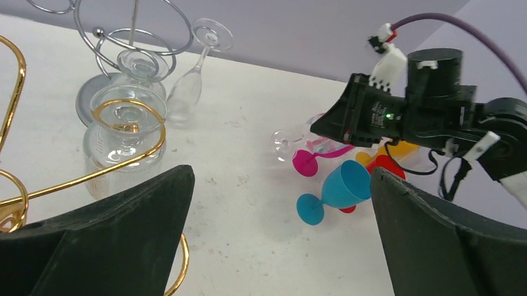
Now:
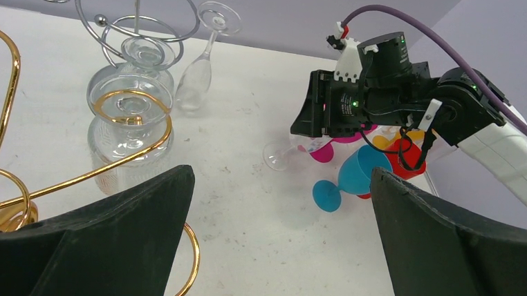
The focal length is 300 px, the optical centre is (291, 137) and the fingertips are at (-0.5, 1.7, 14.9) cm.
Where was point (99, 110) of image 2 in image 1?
[98, 117]
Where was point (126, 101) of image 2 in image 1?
[124, 110]
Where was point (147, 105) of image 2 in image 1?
[143, 115]
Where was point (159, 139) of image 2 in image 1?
[152, 146]
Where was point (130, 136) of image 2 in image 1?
[124, 143]
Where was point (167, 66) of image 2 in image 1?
[160, 78]
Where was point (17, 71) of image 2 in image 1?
[22, 78]
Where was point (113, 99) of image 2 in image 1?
[111, 108]
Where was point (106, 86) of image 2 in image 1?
[105, 95]
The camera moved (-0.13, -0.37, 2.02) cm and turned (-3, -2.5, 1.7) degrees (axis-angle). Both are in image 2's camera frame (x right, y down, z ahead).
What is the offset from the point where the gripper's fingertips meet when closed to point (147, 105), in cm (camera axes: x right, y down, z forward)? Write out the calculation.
Same point in image 1: (143, 115)
Lens distortion: small
Corrected for the turn = (143, 115) rotated by (3, 2.5, -1.7) degrees = (157, 104)
Disparity in x = 157 - 147 = 10 px
Pixels from centre = 157 - 291 = -134 px
Depth = (focal length · move right - pixels from centre · move ahead) / disparity = (300 · (-0.13) - (-134) · 2.02) / 10 = (-39 - (-270.68)) / 10 = 231.68 / 10 = 23.2 cm
Right of the camera = (x - centre x) · depth / focal length = (147 - 291) · 23.2 / 300 = -11.1 cm
Down from the camera = (y - centre y) · depth / focal length = (105 - 137) · 23.2 / 300 = -2.5 cm
From the fingertips = (right, down, depth) - fingertips = (-11.1, -2.5, 23.2) - (-0.5, 1.7, 14.9) = (-10.6, -4.2, 8.3) cm
Between the fingers? no
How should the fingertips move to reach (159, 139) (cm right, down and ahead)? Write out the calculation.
Same point in image 1: (152, 146)
Lens distortion: small
Corrected for the turn = (152, 146) rotated by (3, 2.5, -1.7) degrees = (168, 134)
Disparity in x = 168 - 159 = 9 px, too small to triangulate
Depth by eye ≈ 22.8 cm
Right of the camera = (x - centre x) · depth / focal length = (159 - 291) · 22.8 / 300 = -10.0 cm
Down from the camera = (y - centre y) · depth / focal length = (139 - 137) · 22.8 / 300 = 0.2 cm
From the fingertips = (right, down, depth) - fingertips = (-10.0, 0.2, 22.8) - (-0.5, 1.7, 14.9) = (-9.5, -1.5, 7.9) cm
Between the fingers? no
